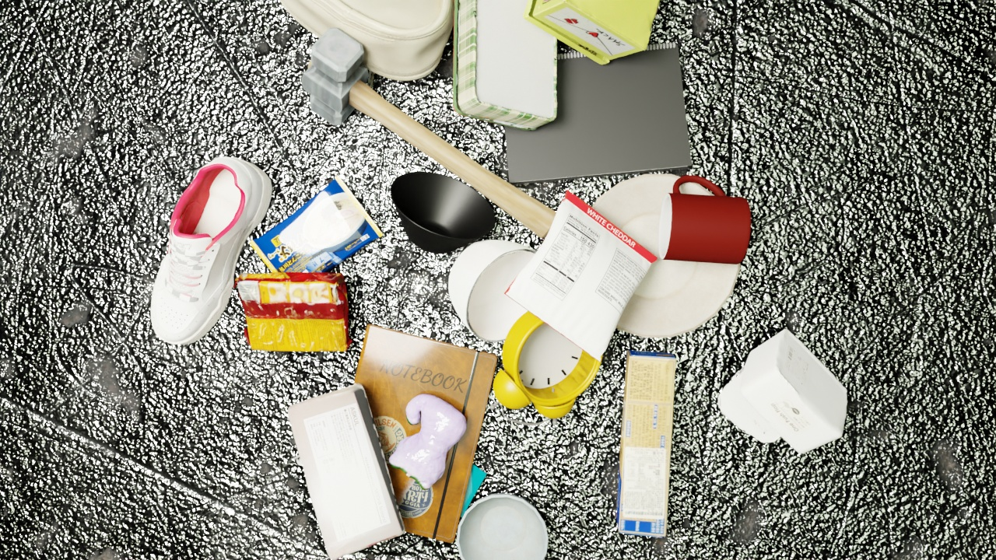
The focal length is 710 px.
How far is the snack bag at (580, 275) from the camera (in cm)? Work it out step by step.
Endpoints: (614, 225), (552, 327)
True size ≈ 13.1 cm
Size in pixels = √((614 - 552)² + (327 - 225)²) = 119 px
Distance = focal length · true size / size in pixels = 710 · 13.1 / 119 = 78.2 cm
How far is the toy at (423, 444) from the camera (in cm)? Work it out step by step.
Endpoints: (445, 401), (407, 476)
True size ≈ 9.8 cm
Size in pixels = √((445 - 407)² + (476 - 401)²) = 84 px
Distance = focal length · true size / size in pixels = 710 · 9.8 / 84 = 82.8 cm
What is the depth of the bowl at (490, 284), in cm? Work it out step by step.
Endpoints: (492, 240), (492, 342)
True size ≈ 11.5 cm
Size in pixels = 342 - 240 = 102 px
Distance = focal length · true size / size in pixels = 710 · 11.5 / 102 = 80.0 cm
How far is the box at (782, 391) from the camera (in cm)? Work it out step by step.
Endpoints: (751, 350), (839, 438)
True size ≈ 14.1 cm
Size in pixels = √((839 - 751)² + (438 - 350)²) = 124 px
Distance = focal length · true size / size in pixels = 710 · 14.1 / 124 = 80.7 cm
